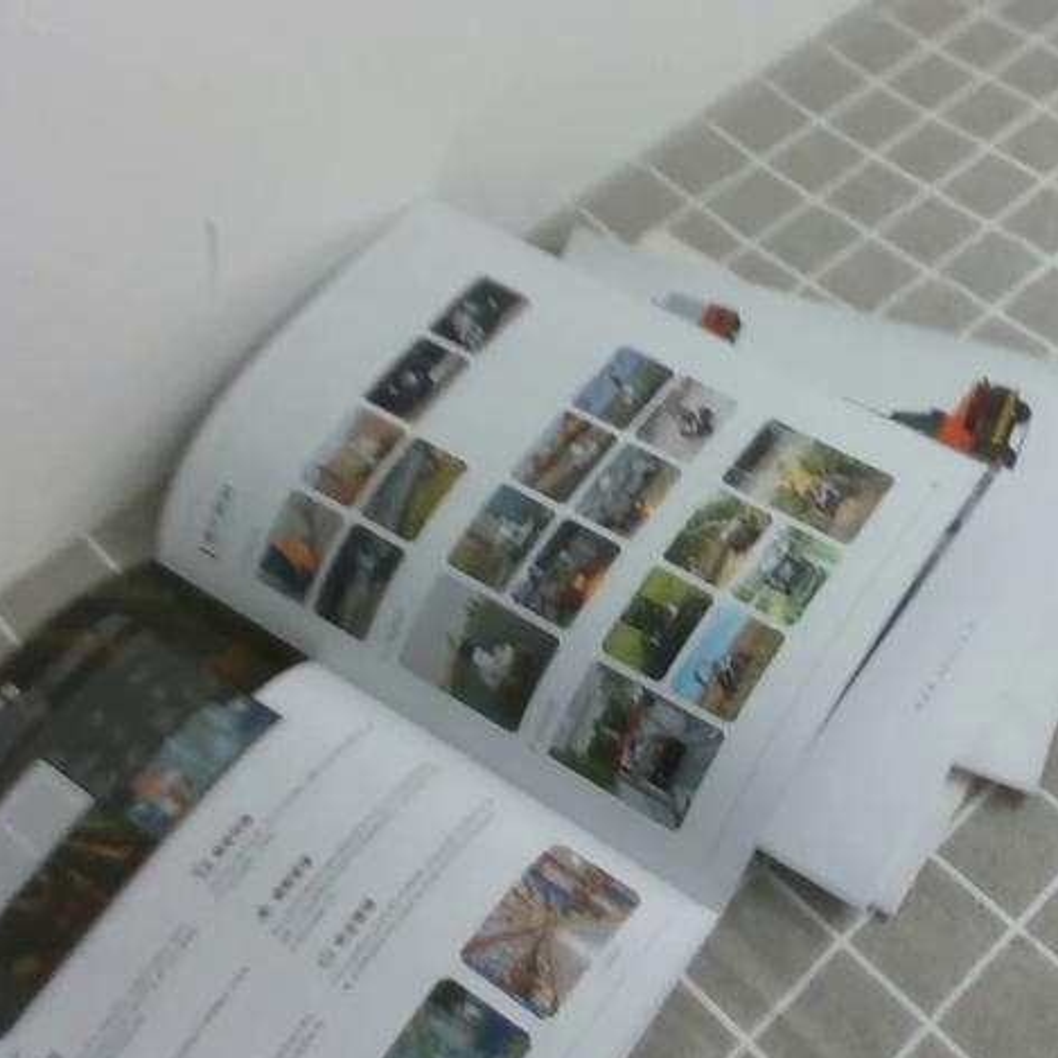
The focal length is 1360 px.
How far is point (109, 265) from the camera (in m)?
0.539
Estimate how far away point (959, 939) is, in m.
0.491
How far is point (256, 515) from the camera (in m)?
0.582
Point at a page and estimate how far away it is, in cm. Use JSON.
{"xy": [594, 542], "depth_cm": 54.8}
